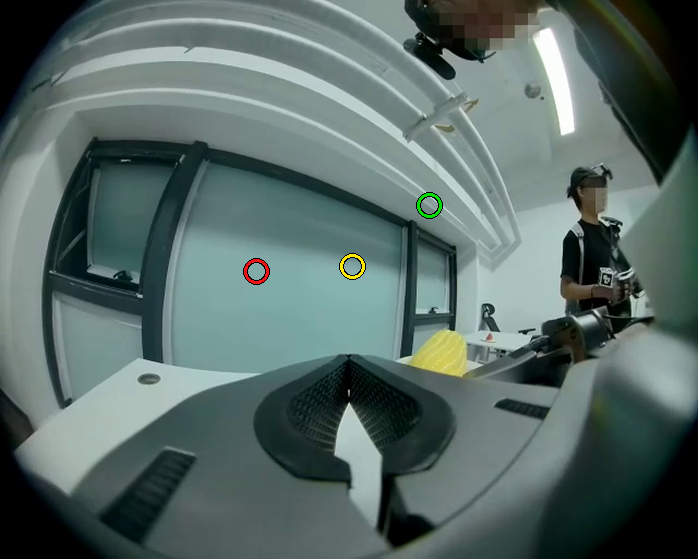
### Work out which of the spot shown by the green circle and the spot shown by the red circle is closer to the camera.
The spot shown by the red circle.

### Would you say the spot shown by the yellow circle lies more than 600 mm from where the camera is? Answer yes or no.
Yes.

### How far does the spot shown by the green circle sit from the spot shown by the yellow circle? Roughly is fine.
721 mm.

